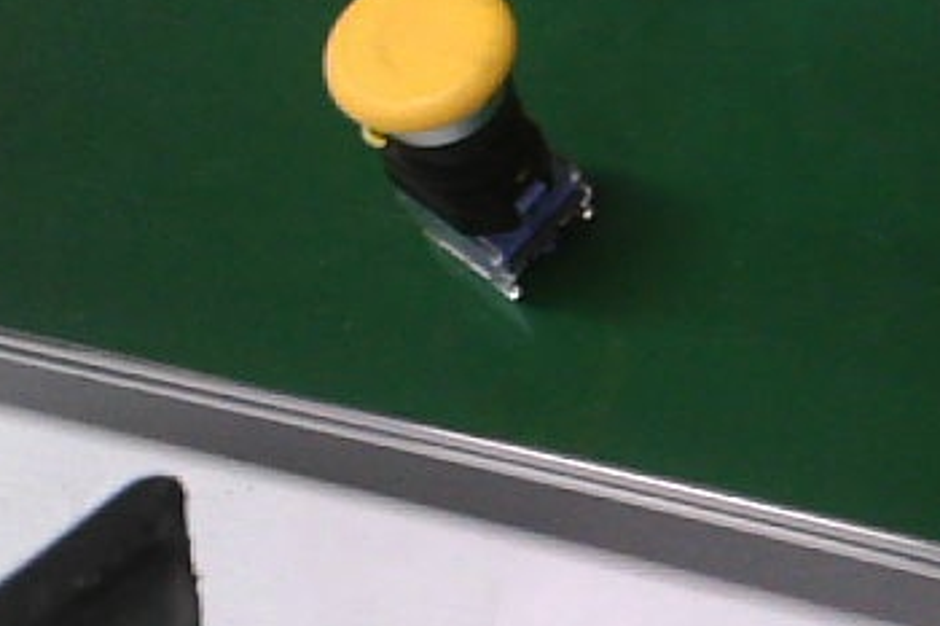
Which way and how far, horizontally and vertically, to line the fingers up with the yellow button?
left 38 millimeters, then up 14 millimeters
fingertips to the yellow button, forward component along the tool axis only?
approx. 132 millimeters
